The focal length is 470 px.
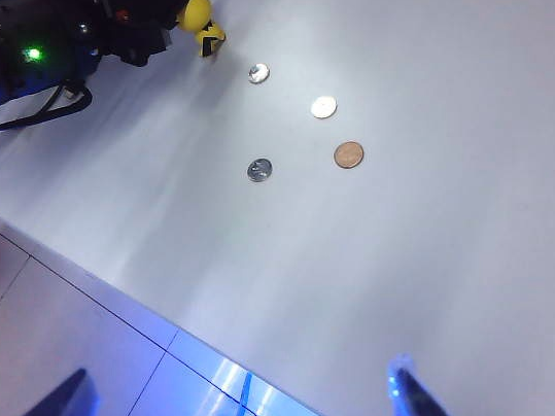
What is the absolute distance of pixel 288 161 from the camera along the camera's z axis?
0.330m

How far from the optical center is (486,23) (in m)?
0.317

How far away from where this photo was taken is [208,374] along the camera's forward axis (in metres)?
1.069

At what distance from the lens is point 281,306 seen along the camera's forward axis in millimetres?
290

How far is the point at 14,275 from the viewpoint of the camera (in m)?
1.407

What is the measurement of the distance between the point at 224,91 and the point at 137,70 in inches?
4.13

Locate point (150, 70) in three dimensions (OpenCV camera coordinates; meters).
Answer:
(-0.115, -0.125, 0.425)

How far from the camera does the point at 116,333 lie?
1197 millimetres

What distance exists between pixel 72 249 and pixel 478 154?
11.91 inches

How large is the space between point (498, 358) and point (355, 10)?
0.269 meters

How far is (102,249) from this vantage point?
36.1cm

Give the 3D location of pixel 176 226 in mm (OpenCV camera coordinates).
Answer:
(-74, 13, 344)

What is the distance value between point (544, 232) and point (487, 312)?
0.054 meters

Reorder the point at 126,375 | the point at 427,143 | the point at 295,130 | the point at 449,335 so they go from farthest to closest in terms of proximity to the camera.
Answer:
the point at 126,375, the point at 295,130, the point at 427,143, the point at 449,335

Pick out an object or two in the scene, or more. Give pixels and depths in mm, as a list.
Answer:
- doll (196, 11): 370 mm

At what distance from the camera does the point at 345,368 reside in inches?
10.32

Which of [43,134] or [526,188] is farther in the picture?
[43,134]

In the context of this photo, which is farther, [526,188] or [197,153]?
[197,153]
